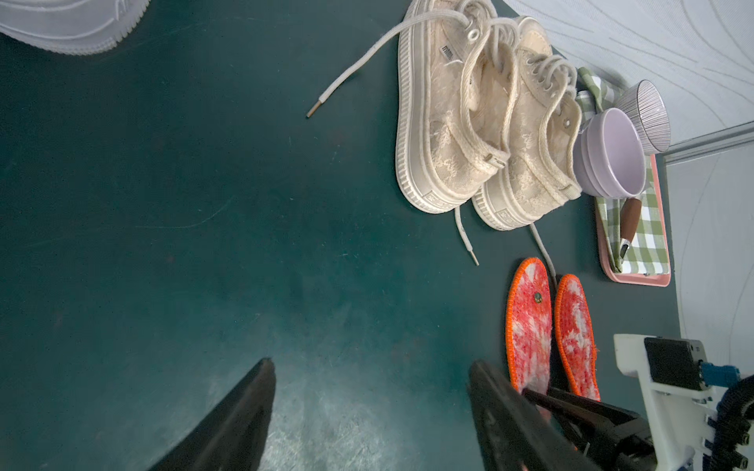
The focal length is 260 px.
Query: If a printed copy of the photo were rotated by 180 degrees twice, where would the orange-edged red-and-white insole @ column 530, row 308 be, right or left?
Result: right
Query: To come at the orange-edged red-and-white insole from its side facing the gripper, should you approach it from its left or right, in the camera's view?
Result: left
